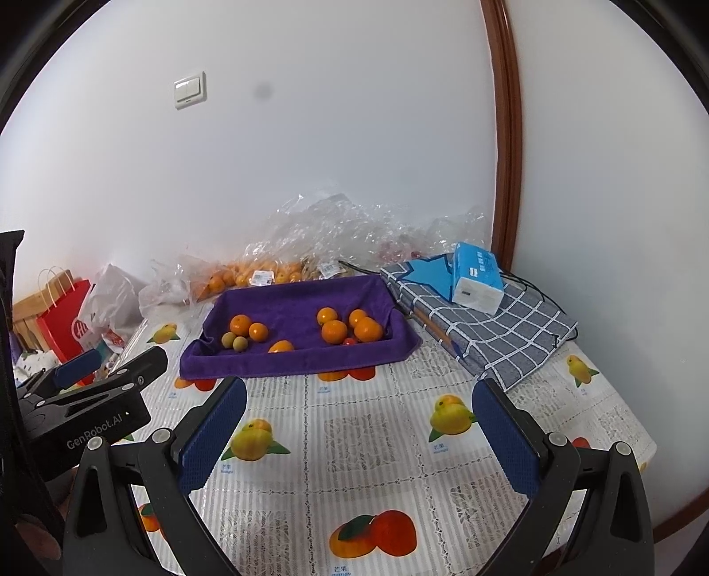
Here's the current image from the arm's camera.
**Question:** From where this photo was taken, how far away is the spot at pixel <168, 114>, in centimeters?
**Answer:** 43.9cm

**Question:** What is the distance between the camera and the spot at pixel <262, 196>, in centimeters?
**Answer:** 60.8cm

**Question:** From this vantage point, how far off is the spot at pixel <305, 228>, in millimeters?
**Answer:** 639mm

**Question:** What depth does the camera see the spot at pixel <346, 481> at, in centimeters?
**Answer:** 24.3cm

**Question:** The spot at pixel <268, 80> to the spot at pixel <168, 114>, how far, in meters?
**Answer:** 0.277m

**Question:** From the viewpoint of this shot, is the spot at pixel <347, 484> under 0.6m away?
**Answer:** Yes

